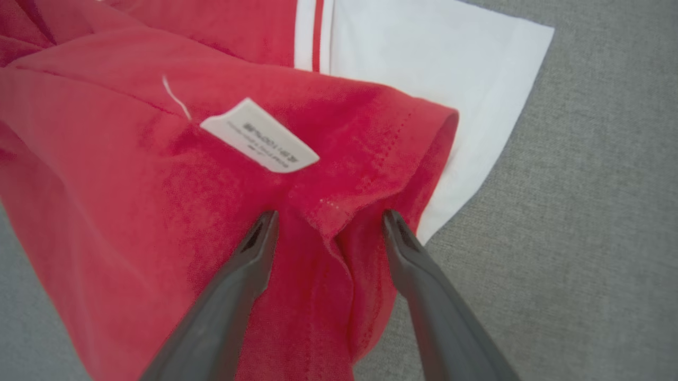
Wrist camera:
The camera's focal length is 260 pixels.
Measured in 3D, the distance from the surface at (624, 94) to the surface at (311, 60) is 14.8 cm.
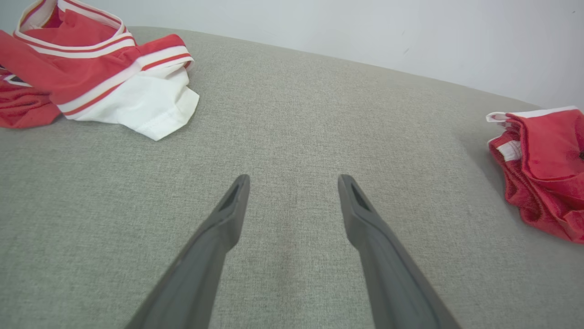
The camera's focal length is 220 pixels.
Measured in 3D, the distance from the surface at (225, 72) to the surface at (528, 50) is 80.7 cm.
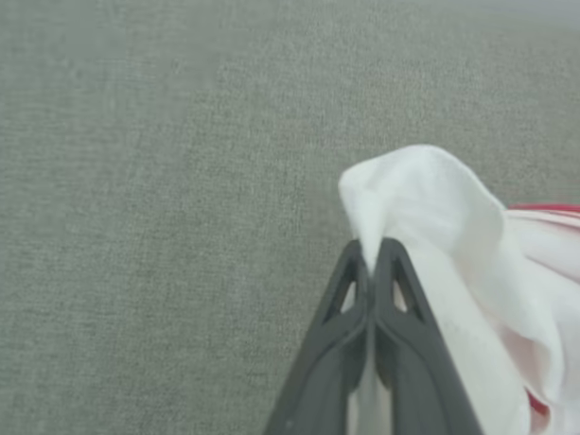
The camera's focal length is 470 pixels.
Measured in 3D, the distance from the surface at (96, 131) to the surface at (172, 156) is 3.5 cm.
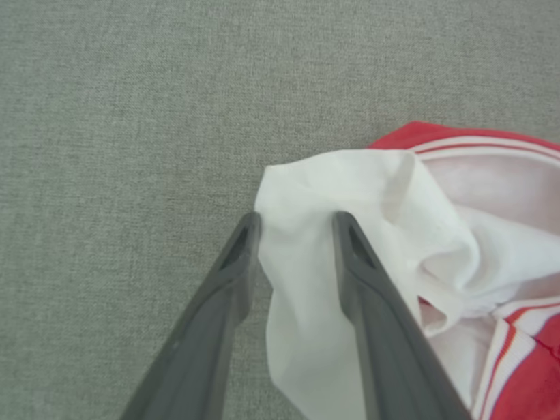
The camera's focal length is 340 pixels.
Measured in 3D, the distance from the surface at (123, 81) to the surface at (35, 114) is 4.0 cm.
